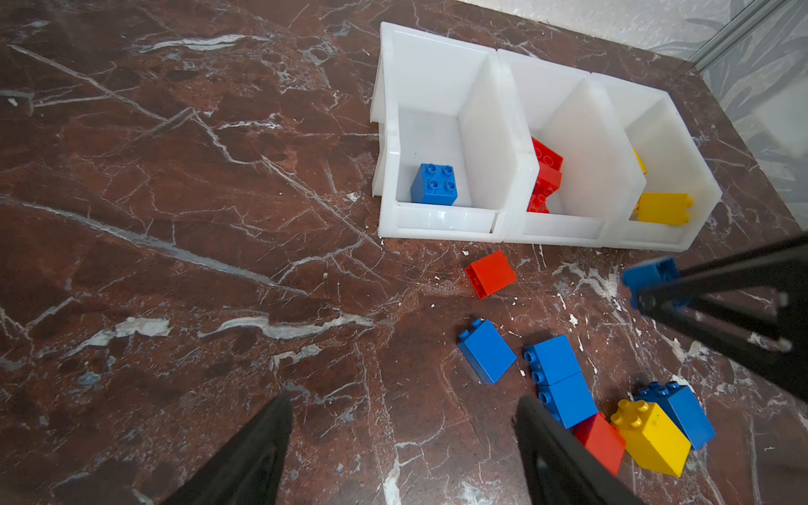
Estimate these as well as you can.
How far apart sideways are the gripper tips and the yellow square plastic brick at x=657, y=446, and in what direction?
20.6 centimetres right.
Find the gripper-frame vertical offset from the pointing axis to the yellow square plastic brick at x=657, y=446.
14.6 centimetres down.
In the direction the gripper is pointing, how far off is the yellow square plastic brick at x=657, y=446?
Roughly 7.4 centimetres.
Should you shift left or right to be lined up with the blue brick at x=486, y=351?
Right.
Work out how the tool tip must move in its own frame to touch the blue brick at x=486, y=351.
7.2 centimetres right / 9.0 centimetres down / 11.5 centimetres forward.
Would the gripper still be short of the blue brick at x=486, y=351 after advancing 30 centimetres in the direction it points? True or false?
False.
